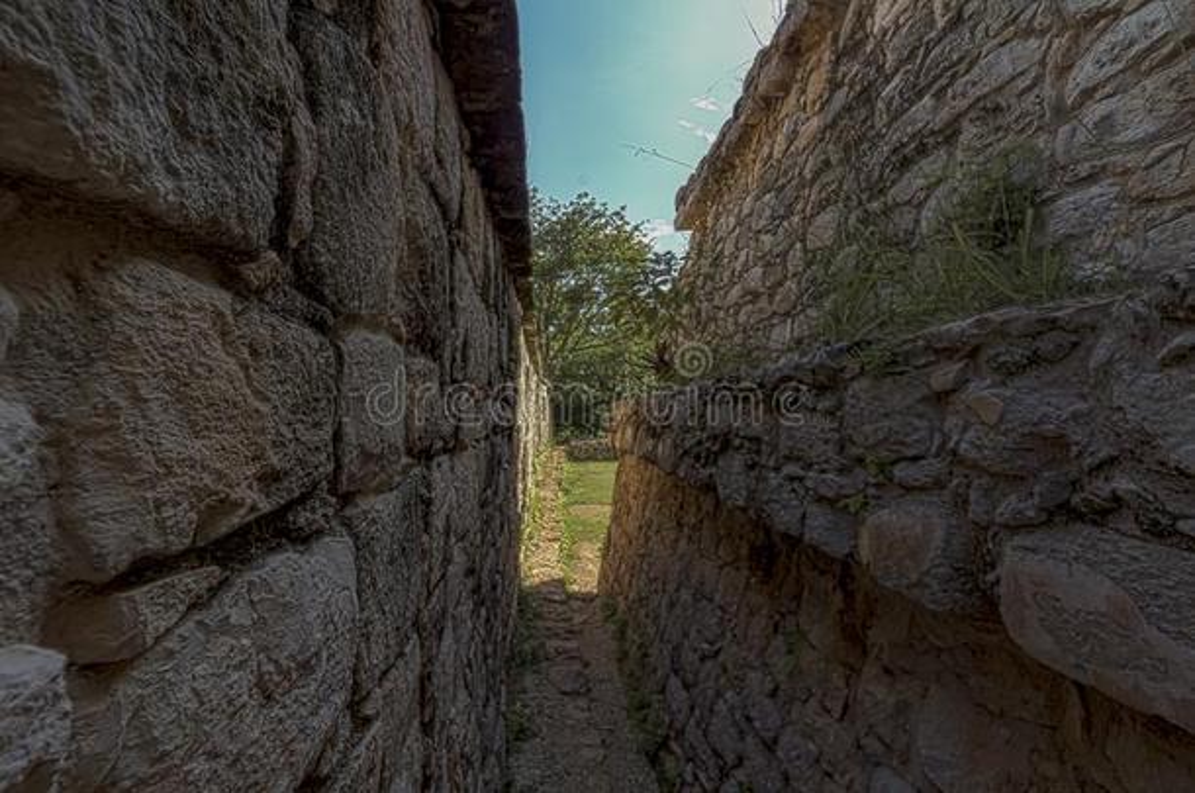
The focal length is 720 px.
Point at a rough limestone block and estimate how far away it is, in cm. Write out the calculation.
Position in the image: (167, 412)
Opposite edges: (10, 353), (332, 466)
Size in the image = √((332 − 10)² + (466 − 353)²) = 341 px
Actual size ≈ 37.0 cm
Distance = focal length × actual size / size in the image = 720 × 37.0 / 341 = 78.1 cm
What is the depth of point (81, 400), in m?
0.73
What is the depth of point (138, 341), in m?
0.76
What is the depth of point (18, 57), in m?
0.67
